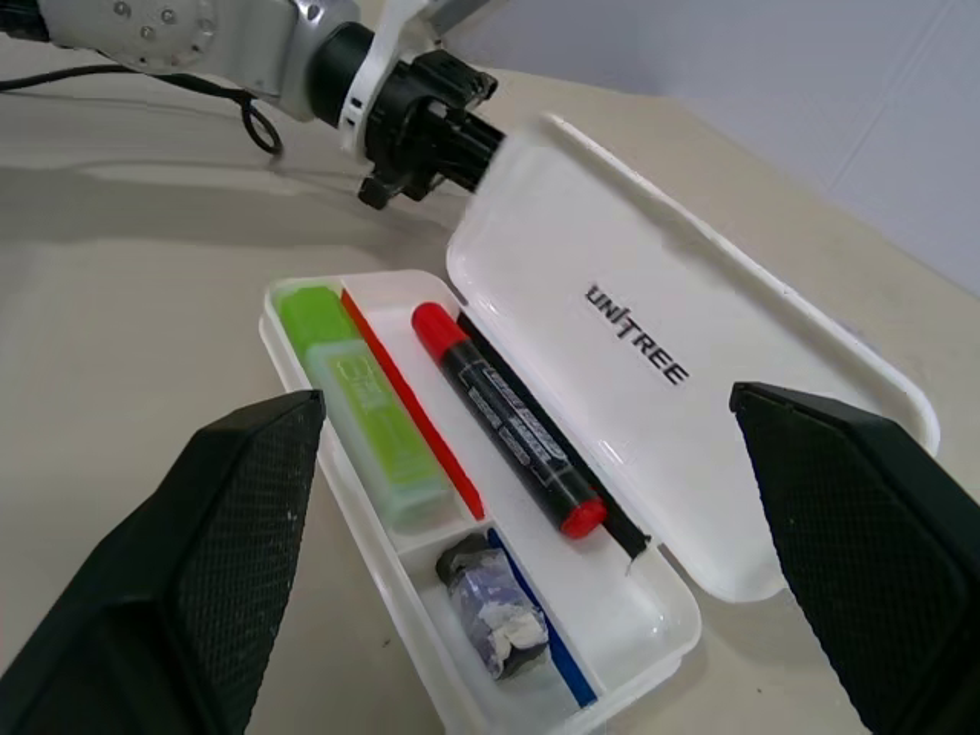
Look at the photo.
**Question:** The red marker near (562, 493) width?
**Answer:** 0.019 m

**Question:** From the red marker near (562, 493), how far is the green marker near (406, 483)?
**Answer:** 0.055 m

